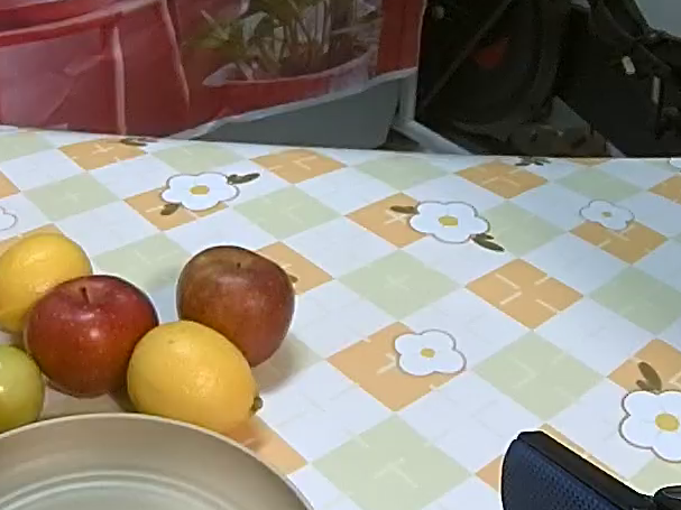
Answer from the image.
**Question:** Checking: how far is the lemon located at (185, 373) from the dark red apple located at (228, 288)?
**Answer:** It comes to 5.6cm.

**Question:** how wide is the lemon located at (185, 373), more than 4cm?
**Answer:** Yes

